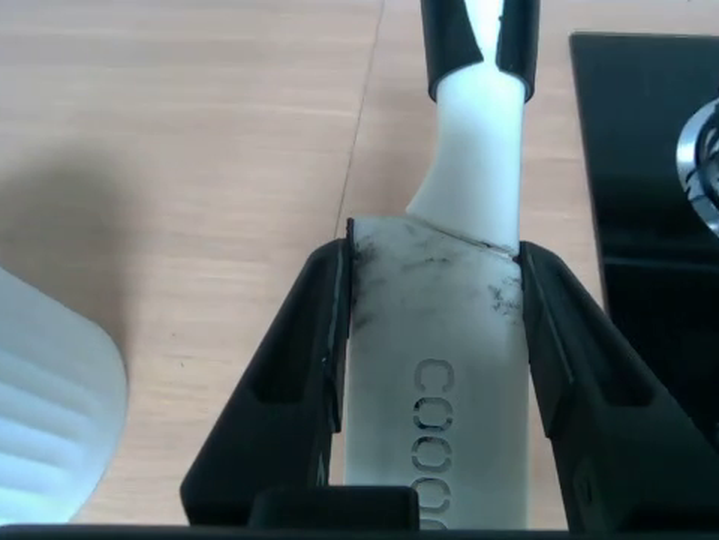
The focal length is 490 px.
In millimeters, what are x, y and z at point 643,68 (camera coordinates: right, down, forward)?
(271, -193, 444)

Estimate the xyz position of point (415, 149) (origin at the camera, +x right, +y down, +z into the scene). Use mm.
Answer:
(52, -111, 448)

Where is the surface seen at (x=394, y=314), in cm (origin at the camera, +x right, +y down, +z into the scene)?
(0.9, 1.1, 12.6)

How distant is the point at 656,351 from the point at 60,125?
57.9cm

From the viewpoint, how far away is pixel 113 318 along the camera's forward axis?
0.396 m

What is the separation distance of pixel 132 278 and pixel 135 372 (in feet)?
0.261

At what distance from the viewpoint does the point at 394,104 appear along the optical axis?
0.478 m

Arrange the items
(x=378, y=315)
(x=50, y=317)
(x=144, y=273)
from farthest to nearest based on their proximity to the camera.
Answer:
(x=144, y=273), (x=50, y=317), (x=378, y=315)

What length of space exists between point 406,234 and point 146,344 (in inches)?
12.20

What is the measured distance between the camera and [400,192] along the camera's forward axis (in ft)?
1.388

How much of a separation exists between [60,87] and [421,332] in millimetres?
583

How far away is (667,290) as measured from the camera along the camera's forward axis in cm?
34.1

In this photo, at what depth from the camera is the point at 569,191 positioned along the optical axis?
1.328 ft

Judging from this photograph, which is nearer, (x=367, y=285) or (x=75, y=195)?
(x=367, y=285)

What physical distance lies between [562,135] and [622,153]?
54mm

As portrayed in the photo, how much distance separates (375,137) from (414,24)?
14.4cm

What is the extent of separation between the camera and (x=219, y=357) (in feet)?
1.208

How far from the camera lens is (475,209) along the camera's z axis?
0.431 feet

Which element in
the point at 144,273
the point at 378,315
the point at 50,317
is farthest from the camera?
the point at 144,273

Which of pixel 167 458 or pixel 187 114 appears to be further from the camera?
pixel 187 114

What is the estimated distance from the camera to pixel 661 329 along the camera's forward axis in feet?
1.078

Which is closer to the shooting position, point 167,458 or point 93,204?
point 167,458

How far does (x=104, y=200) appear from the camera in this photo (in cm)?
45.6
